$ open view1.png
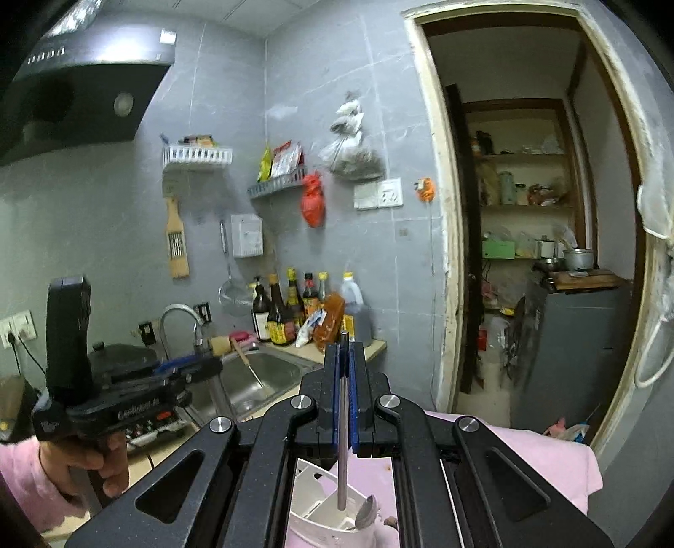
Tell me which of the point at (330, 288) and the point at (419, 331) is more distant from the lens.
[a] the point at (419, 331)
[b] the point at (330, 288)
b
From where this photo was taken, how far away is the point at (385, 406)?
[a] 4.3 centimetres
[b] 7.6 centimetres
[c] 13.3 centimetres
b
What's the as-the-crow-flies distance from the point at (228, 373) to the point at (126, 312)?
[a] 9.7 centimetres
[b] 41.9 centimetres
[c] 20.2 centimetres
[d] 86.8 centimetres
b
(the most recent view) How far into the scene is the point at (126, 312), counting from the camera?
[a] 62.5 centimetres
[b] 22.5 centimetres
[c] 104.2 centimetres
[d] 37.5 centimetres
a
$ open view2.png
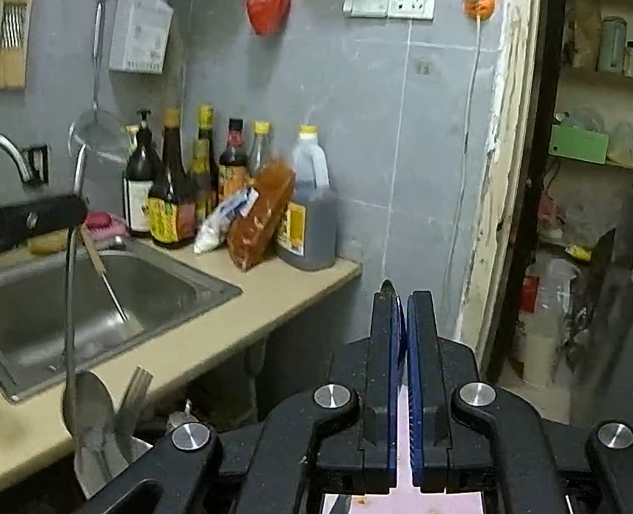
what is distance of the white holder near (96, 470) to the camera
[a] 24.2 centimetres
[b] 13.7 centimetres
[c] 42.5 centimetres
a
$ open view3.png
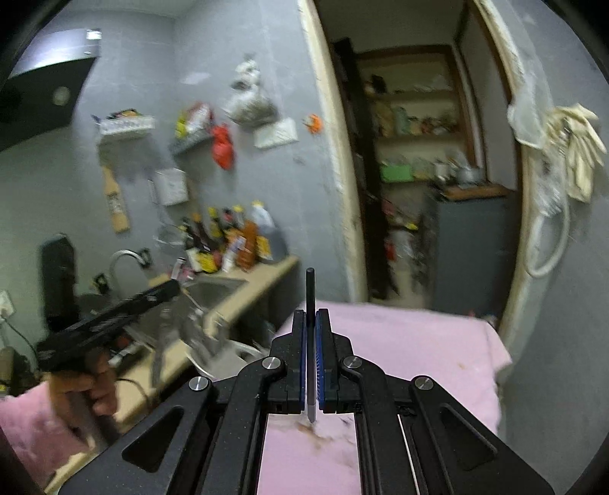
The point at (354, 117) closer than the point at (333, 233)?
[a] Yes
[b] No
b
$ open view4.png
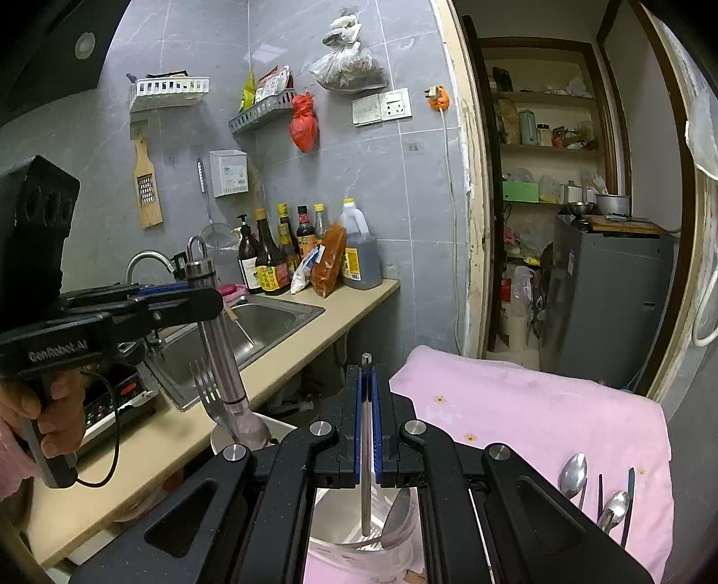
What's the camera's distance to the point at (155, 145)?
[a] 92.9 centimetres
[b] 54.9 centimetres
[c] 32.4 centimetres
b
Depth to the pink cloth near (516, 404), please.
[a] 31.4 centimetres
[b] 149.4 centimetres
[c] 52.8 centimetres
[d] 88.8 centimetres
a
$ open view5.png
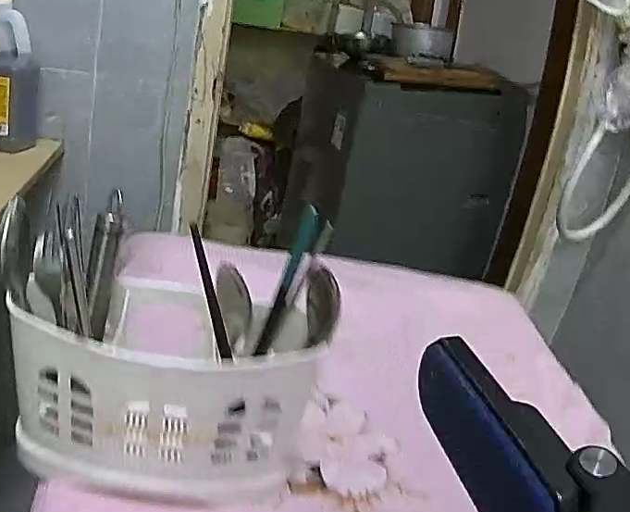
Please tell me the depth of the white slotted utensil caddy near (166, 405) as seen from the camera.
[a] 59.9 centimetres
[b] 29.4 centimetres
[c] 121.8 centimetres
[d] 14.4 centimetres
b
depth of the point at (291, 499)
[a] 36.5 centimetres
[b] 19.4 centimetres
a
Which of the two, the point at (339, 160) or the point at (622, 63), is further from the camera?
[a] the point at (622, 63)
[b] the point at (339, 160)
b
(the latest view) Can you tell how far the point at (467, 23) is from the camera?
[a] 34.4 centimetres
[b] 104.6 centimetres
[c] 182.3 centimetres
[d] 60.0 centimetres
c
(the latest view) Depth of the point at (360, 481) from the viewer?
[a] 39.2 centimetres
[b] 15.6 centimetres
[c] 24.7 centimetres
a
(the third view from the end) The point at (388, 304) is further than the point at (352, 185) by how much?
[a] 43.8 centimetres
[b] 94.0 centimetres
b
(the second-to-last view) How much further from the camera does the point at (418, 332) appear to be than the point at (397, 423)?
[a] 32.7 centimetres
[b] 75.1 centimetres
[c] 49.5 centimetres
b
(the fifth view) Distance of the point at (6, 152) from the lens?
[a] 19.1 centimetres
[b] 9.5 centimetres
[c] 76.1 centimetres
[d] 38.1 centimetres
c
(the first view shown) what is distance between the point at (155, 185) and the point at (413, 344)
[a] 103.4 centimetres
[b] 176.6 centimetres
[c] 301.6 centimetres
a
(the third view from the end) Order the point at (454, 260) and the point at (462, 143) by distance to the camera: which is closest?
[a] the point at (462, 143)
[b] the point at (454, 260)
b
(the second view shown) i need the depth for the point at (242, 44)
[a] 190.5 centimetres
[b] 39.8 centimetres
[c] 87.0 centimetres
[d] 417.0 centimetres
c
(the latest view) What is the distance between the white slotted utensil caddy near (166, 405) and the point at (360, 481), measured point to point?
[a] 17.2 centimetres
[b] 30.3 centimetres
a
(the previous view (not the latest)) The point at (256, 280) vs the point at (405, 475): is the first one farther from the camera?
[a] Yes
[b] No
a
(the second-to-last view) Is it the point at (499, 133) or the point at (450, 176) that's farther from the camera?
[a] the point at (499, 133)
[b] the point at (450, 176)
a
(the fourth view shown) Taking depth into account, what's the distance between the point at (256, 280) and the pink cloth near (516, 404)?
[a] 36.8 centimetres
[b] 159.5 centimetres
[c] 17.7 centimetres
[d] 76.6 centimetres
d
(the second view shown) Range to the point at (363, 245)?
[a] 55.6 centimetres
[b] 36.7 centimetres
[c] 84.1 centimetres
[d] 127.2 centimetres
c
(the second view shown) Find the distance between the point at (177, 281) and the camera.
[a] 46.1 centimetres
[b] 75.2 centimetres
b
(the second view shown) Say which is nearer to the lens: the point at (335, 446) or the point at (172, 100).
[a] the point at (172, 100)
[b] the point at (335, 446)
b
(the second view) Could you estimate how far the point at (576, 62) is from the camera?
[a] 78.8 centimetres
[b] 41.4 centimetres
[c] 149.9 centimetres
c
